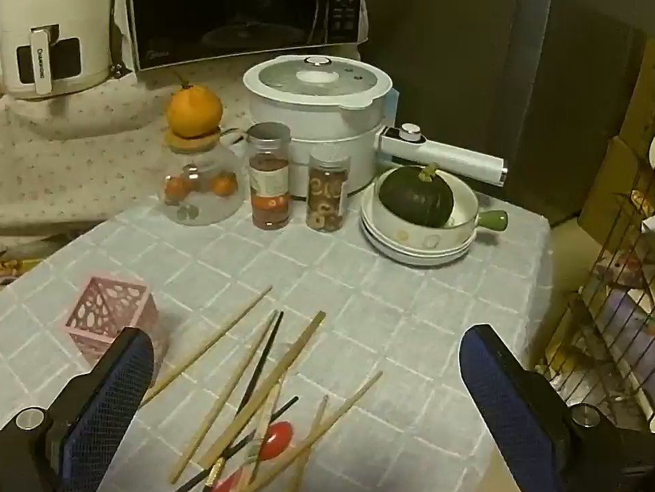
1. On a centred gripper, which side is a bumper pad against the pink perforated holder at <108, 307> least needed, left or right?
right
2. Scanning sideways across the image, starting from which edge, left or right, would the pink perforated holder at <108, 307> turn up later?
right
